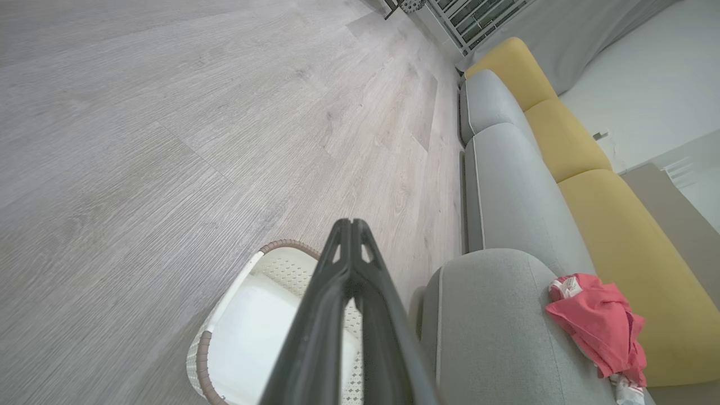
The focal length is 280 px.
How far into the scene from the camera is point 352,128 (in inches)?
40.54

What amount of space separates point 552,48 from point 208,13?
3.734 meters

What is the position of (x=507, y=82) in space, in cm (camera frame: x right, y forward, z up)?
(150.9, 273.7, 111.5)

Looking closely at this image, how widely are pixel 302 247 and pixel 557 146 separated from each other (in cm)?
237.8

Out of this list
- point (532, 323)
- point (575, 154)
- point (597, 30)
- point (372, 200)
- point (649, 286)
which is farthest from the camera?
point (597, 30)

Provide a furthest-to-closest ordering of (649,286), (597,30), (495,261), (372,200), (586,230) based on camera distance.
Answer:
(597,30) > (586,230) > (649,286) > (372,200) > (495,261)

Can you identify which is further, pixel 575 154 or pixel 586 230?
pixel 575 154

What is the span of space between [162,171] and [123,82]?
0.206m

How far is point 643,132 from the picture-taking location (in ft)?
6.609

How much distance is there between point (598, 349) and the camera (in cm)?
45.6

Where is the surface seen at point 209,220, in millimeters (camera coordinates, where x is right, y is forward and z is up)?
(-280, 517, -52)

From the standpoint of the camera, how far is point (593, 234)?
1.434 meters

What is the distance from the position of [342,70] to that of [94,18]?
0.843 metres

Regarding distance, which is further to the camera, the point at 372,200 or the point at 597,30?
the point at 597,30

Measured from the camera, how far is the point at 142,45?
0.586m

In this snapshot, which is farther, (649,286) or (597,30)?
(597,30)

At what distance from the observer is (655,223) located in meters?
1.307

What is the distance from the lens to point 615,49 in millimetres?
2987

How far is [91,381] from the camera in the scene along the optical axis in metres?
0.320

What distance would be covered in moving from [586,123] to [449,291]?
9.351ft

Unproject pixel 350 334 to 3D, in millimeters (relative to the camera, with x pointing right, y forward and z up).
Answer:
(-14, 516, -269)

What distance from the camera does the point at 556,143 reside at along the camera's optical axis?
83.78 inches

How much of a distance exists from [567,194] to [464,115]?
35.18 inches
